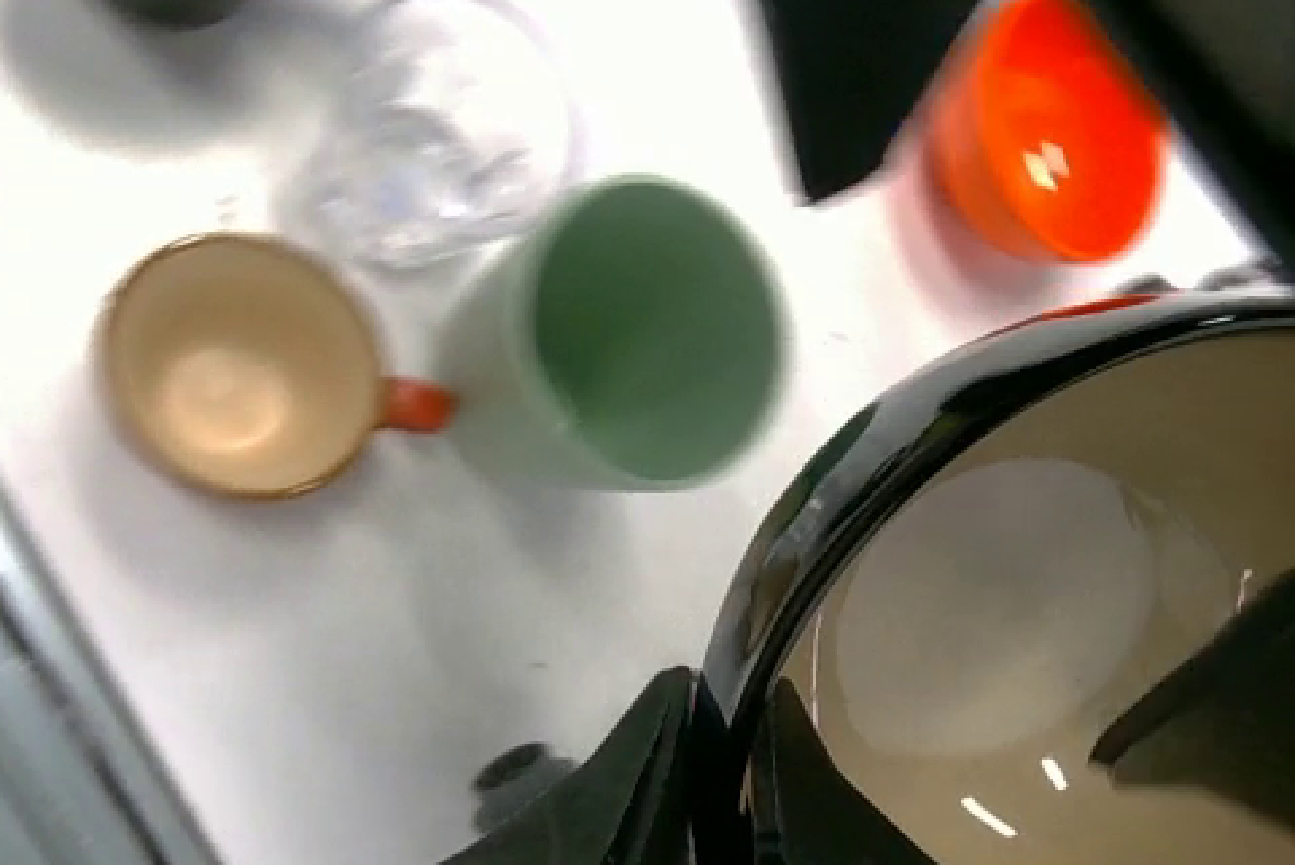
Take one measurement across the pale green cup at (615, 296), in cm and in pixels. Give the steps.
Real span ≈ 7.6 cm
Edge pixels: (615, 179), (615, 489)
Span in pixels = 489 - 179 = 310 px
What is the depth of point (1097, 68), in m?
0.46
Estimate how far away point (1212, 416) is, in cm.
14.7
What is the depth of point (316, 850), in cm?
31.7
